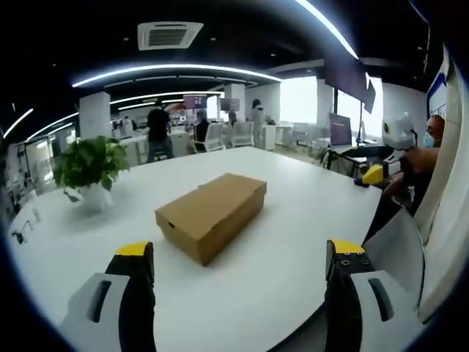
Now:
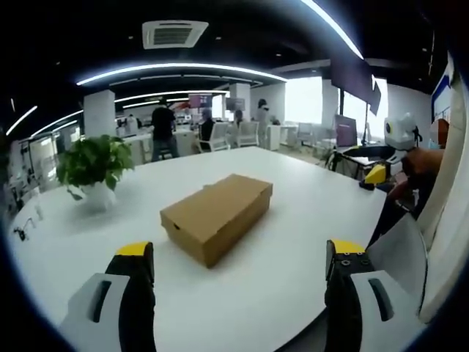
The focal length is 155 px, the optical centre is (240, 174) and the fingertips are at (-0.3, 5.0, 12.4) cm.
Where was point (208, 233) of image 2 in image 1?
[202, 230]
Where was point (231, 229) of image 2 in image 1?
[225, 227]
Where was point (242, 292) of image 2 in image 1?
[238, 290]
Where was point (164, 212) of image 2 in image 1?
[159, 211]
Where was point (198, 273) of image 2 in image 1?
[195, 272]
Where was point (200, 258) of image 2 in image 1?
[195, 256]
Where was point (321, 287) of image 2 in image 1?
[320, 287]
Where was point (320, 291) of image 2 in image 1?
[320, 291]
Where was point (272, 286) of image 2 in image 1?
[268, 284]
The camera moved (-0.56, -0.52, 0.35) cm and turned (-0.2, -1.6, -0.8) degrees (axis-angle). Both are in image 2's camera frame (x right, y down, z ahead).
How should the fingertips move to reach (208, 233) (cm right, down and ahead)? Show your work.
Match in image 1: (202, 230)
Lens distortion: small
With the camera's turn undone = (202, 230) rotated by (0.2, 1.6, 0.8) degrees = (206, 229)
Parallax in y = 229 - 233 = -4 px, too small to triangulate
Depth ≈ 27.2 cm
Right of the camera ≈ -5.9 cm
Down from the camera ≈ 11.0 cm
Offset = (right, down, depth) - fingertips = (-5.9, 11.0, 27.2) - (-0.3, 5.0, 12.4) = (-5.6, 6.0, 14.8) cm
If I closed now, would that point be between the fingertips? no
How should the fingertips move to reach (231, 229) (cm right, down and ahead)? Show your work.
Match in image 1: (225, 227)
Lens distortion: small
With the camera's turn undone = (225, 227) rotated by (0.2, 1.6, 0.8) degrees = (229, 226)
Parallax in y = 226 - 229 = -3 px, too small to triangulate
Depth ≈ 32.4 cm
Right of the camera ≈ -1.8 cm
Down from the camera ≈ 11.9 cm
Offset = (right, down, depth) - fingertips = (-1.8, 11.9, 32.4) - (-0.3, 5.0, 12.4) = (-1.5, 6.9, 20.0) cm
If I closed now, would that point be between the fingertips? no
